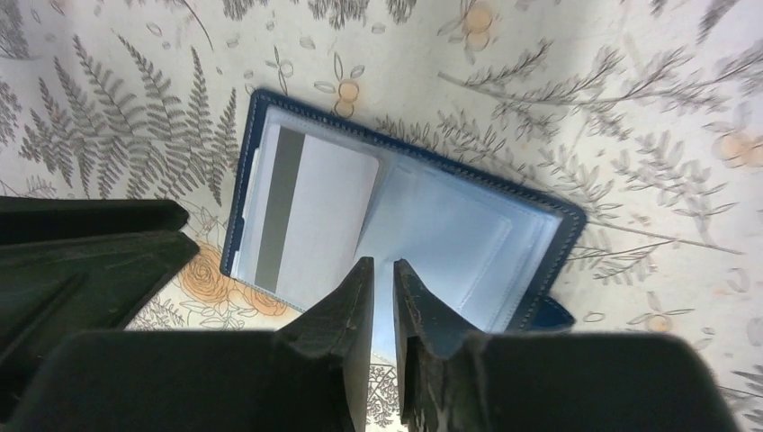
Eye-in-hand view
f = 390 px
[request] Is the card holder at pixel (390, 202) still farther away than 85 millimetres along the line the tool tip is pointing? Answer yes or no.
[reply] No.
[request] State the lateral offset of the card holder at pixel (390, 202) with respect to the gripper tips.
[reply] Right by 3 millimetres.
